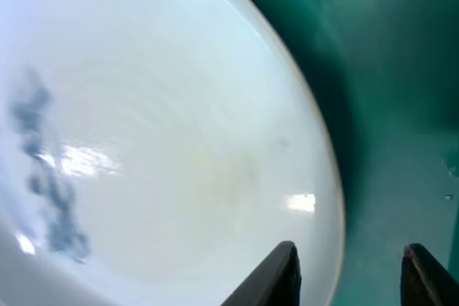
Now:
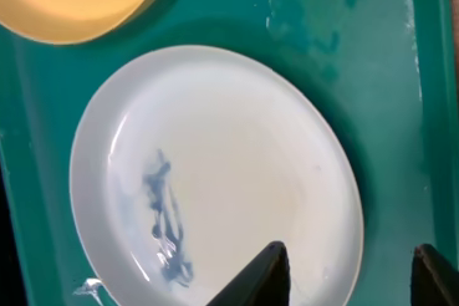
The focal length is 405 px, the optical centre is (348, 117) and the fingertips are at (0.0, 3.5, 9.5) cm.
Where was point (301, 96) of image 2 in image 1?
[264, 23]
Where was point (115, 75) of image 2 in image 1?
out of view
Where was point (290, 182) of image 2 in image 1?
[237, 155]
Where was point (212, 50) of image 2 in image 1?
out of view
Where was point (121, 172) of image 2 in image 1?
out of view
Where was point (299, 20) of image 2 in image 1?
out of view
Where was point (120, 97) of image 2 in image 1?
out of view
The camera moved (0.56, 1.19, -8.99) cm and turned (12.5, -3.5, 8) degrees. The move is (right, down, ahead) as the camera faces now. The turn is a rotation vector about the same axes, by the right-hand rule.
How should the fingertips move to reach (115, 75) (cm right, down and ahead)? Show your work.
Same point in image 1: out of view, so can't triangulate
Estimated depth ≈ 23.5 cm
Right of the camera ≈ -13.7 cm
Down from the camera ≈ -2.5 cm
Offset = (right, down, depth) - fingertips = (-13.7, -2.5, 23.5) - (0.0, 3.5, 9.5) = (-13.7, -6.0, 14.0) cm
Between the fingers? no
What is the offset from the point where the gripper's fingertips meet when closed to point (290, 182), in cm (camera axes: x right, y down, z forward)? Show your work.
Same point in image 1: (237, 155)
Lens distortion: small
Corrected for the turn = (237, 155) rotated by (-12.5, 3.5, -8) degrees = (271, 260)
Shift in y = 260 - 182 = 78 px
Pixels from centre = 260 - 117 = 143 px
Depth = (focal length · move down - pixels from centre · move ahead) / shift = (405 · 1.19 - 143 · (-8.99)) / 78 = (481.95 - (-1285.57)) / 78 = 1767.52 / 78 = 22.7 cm
Right of the camera = (x - centre x) · depth / focal length = (290 - 348) · 22.7 / 405 = -3.3 cm
Down from the camera = (y - centre y) · depth / focal length = (182 - 117) · 22.7 / 405 = 3.6 cm
Offset = (right, down, depth) - fingertips = (-3.3, 3.6, 22.7) - (0.0, 3.5, 9.5) = (-3.3, 0.1, 13.2) cm
Between the fingers? no
